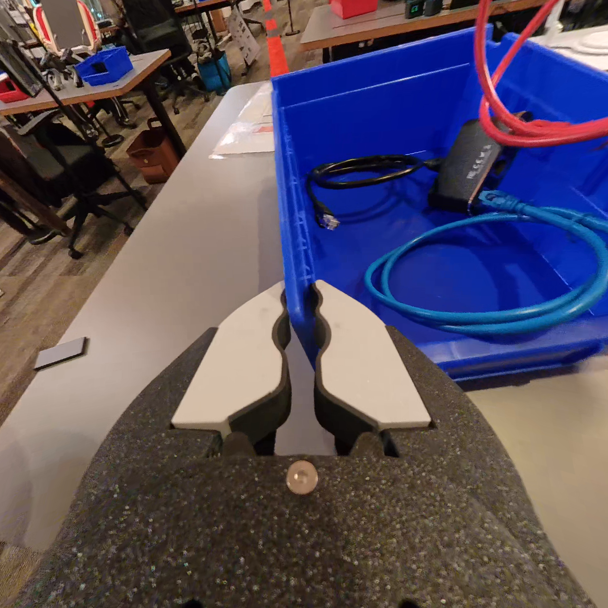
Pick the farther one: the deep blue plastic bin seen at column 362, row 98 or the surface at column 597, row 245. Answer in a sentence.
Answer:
Between the deep blue plastic bin seen at column 362, row 98 and the surface at column 597, row 245, the object deeper in the scene is the deep blue plastic bin seen at column 362, row 98.
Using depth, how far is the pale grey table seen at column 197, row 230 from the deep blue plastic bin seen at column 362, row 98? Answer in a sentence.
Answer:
The vector from the pale grey table seen at column 197, row 230 to the deep blue plastic bin seen at column 362, row 98 has a length of 23.2 cm.
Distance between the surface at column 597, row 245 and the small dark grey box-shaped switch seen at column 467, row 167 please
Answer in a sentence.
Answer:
Measured point to point, the surface at column 597, row 245 and the small dark grey box-shaped switch seen at column 467, row 167 are 11.9 cm apart.
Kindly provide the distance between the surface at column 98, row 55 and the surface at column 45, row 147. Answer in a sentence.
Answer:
The 3D distance between the surface at column 98, row 55 and the surface at column 45, row 147 comes to 74.6 cm.
